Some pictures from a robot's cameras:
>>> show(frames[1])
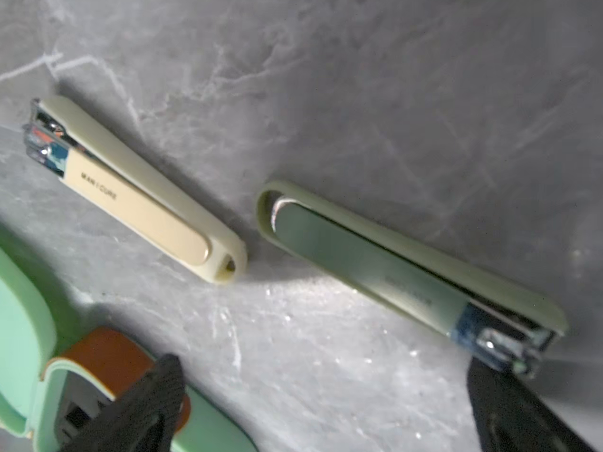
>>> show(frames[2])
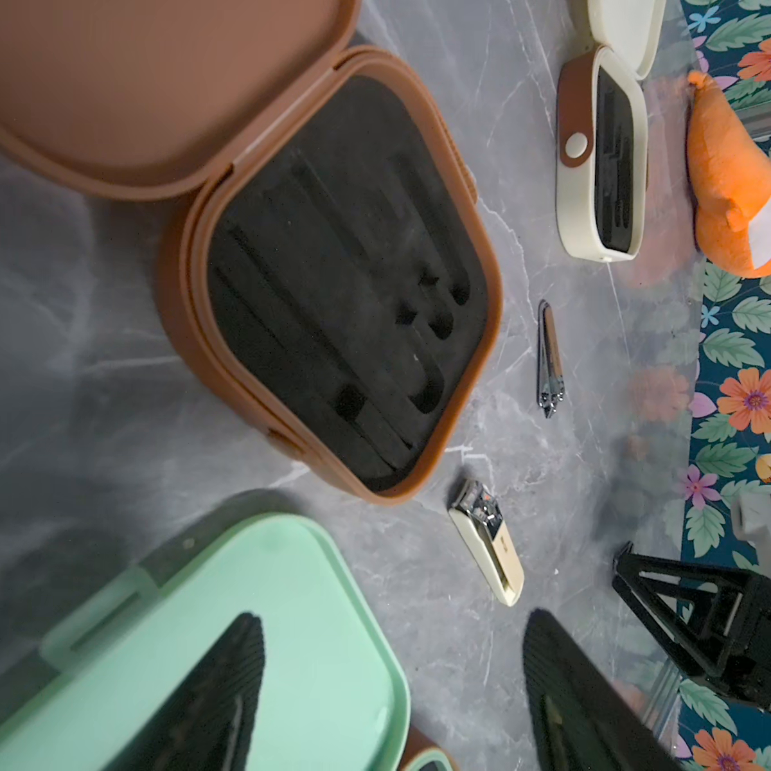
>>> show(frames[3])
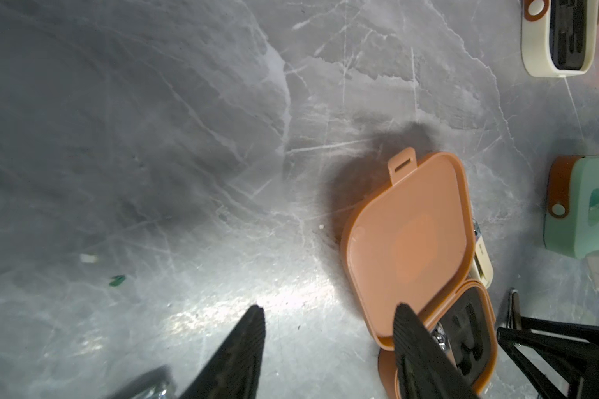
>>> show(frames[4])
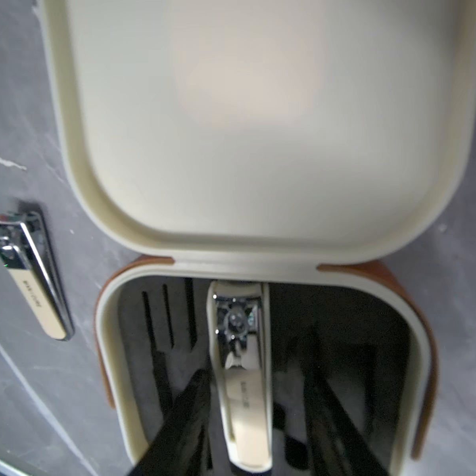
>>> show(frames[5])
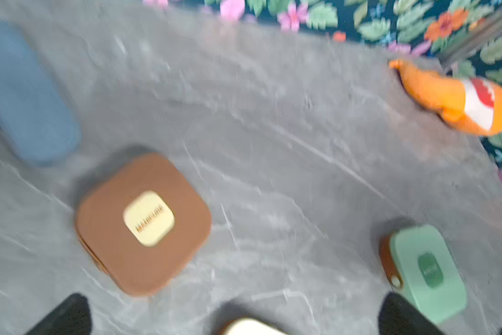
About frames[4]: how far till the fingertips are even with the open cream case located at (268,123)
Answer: 2.2 cm
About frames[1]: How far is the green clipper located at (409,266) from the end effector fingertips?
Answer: 4.2 cm
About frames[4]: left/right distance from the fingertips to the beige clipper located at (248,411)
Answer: right 0.2 cm
